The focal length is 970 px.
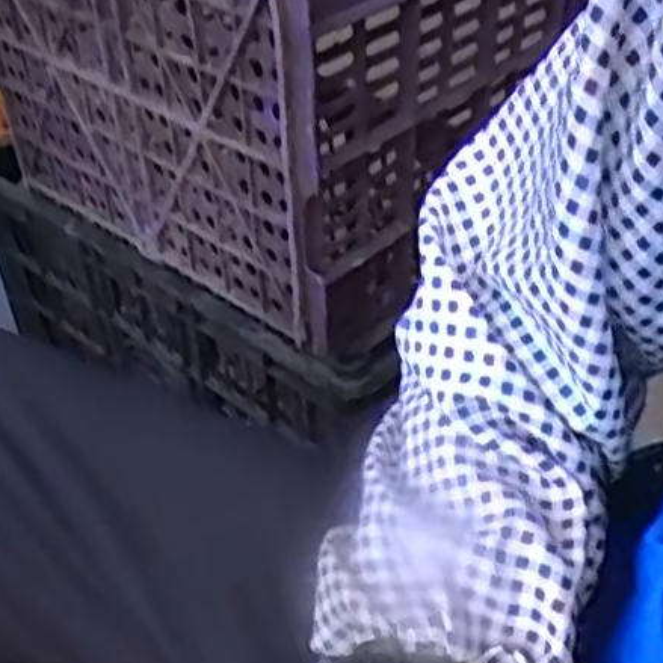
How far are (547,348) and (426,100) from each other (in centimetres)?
35.0

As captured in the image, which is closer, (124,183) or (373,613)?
(373,613)

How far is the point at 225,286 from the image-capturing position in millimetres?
716

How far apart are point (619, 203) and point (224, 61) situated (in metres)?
0.348

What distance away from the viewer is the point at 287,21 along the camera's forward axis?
1.745ft

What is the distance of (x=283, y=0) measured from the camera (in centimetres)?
52.9

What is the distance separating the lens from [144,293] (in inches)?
31.34

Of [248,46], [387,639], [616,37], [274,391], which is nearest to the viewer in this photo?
[616,37]

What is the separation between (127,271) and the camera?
79.4 centimetres

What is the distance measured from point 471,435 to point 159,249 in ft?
1.542

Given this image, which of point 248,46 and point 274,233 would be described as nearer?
point 248,46

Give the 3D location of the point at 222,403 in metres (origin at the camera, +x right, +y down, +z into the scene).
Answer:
(-0.087, 0.059, 0.784)

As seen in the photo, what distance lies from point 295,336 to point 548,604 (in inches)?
14.84

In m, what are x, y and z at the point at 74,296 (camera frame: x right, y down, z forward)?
(-0.232, -0.031, 0.891)

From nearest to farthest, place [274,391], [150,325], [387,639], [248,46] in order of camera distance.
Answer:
[387,639], [248,46], [274,391], [150,325]

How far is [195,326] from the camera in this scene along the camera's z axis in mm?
743

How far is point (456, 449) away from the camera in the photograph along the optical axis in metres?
0.343

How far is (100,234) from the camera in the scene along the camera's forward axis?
0.814 metres

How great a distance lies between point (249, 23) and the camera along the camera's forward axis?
557 mm

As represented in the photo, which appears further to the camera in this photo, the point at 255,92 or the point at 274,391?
the point at 274,391

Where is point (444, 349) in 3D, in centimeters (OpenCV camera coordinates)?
(4.1, 0.7, 34.6)

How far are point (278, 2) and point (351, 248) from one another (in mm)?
183

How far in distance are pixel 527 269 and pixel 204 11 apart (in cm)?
33.1
